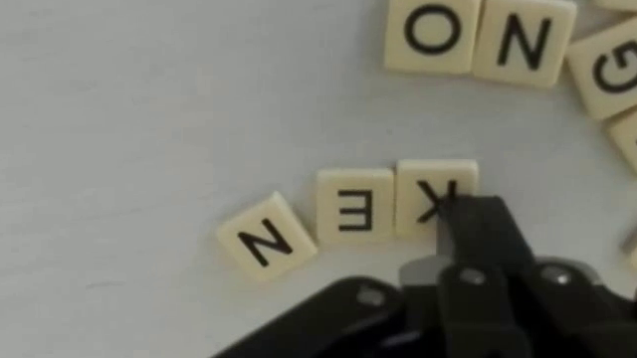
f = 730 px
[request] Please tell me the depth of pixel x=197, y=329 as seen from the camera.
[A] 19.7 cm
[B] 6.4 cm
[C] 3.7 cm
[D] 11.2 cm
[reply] [A]
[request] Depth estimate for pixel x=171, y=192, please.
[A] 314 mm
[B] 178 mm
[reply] [B]
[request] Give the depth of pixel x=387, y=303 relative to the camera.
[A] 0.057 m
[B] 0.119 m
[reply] [B]
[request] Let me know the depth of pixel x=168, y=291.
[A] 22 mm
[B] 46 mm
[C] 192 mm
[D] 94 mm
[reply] [C]
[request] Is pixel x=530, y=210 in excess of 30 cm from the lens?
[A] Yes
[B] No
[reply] [B]
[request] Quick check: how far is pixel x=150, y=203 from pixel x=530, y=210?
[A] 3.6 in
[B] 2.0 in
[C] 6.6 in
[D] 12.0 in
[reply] [A]
